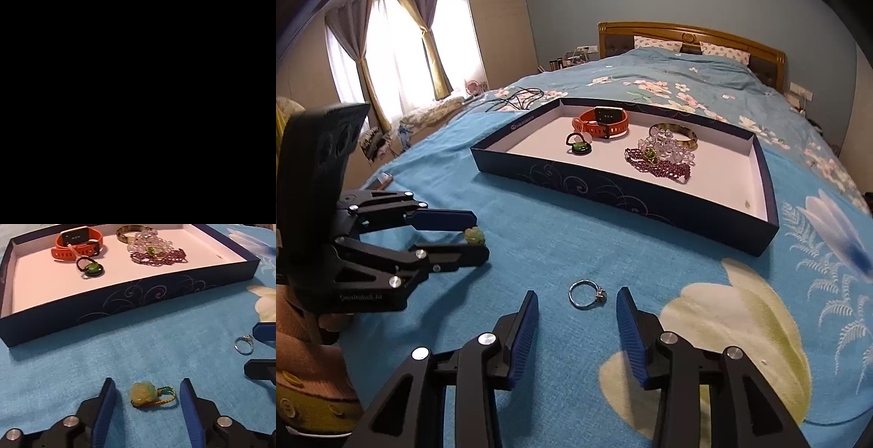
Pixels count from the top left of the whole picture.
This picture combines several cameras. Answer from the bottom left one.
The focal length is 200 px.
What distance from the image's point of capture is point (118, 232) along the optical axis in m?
0.27

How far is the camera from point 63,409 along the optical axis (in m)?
0.12

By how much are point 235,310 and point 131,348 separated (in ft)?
0.39

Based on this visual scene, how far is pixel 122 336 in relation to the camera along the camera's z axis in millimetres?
159

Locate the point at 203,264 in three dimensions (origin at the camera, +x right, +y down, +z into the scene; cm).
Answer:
(8.7, -9.5, 24.2)

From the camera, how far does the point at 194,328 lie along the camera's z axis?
169 millimetres

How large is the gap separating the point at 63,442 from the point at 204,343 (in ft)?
0.43

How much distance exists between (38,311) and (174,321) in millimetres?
113

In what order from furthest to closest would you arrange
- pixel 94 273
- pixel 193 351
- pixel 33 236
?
1. pixel 33 236
2. pixel 94 273
3. pixel 193 351

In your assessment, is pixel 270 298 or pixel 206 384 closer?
pixel 206 384

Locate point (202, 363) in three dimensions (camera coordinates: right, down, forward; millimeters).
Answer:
(49, 21, 146)

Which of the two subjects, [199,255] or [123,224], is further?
[123,224]

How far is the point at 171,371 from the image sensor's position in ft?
0.46

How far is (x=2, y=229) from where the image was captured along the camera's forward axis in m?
0.43

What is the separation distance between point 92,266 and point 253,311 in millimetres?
182

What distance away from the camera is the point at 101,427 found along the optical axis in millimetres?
82

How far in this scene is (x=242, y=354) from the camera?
0.499ft
